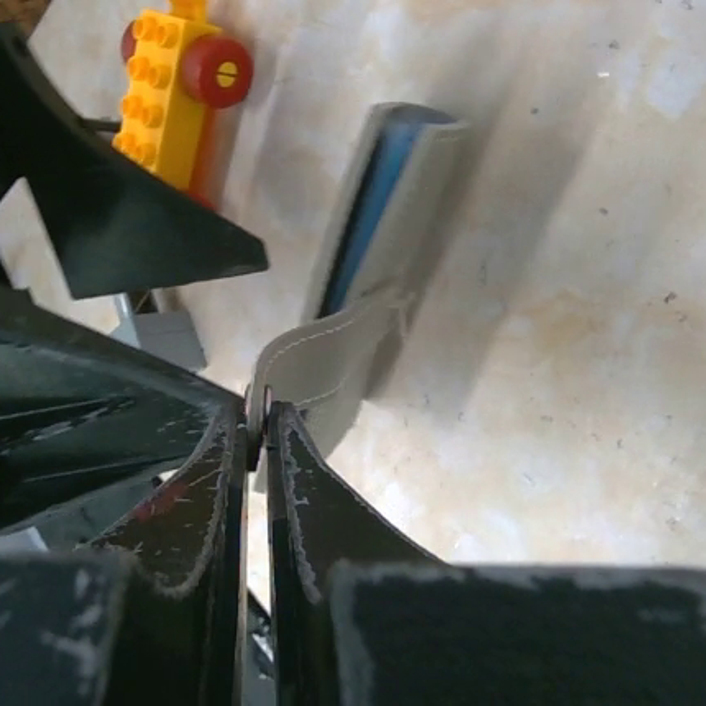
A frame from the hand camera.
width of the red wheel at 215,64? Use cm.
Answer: 3 centimeters
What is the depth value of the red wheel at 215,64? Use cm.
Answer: 27 centimeters
